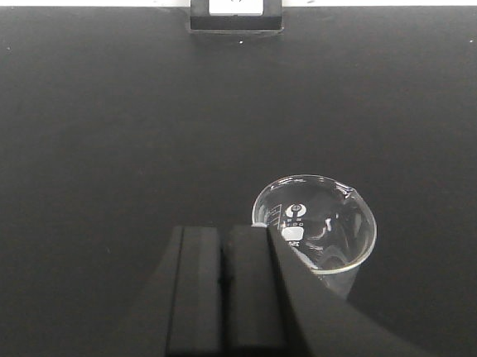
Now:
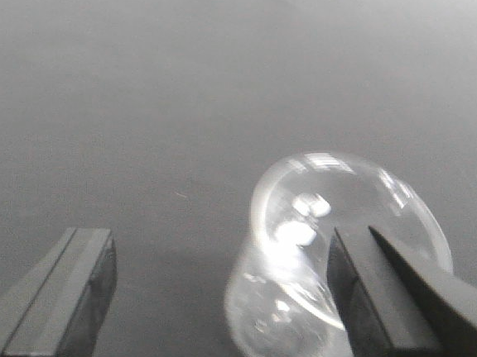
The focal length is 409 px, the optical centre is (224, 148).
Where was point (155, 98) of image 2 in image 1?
[178, 154]
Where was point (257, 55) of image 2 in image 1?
[250, 107]
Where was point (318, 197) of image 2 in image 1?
[294, 202]
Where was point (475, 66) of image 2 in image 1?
[430, 84]
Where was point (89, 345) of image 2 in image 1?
on the gripper
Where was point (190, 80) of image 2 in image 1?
[202, 136]
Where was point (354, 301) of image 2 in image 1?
on the gripper
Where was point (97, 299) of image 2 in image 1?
on the gripper
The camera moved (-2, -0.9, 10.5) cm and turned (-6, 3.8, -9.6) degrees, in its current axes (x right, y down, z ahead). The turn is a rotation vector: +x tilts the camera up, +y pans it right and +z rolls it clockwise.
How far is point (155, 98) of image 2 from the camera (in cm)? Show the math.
In image 1: (178, 154)
Lens distortion: small
Without the rotation = (178, 154) rotated by (6, -3.8, 9.6) degrees = (153, 101)
Disparity in y = 101 - 98 = 3 px, too small to triangulate
Estimated depth ≈ 33.1 cm
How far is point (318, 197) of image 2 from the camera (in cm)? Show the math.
In image 1: (294, 202)
Lens distortion: small
Without the rotation = (294, 202) rotated by (6, -3.8, 9.6) degrees = (260, 167)
Disparity in x = 260 - 318 = -58 px
Pixels from centre = 260 - 224 = 36 px
Depth = (focal length * move right - pixels from centre * move ahead) / disparity = (409 * (-2) - 36 * 10.5) / (-58) = (-818 - 378) / (-58) = -1196 / (-58) = 20.6 cm
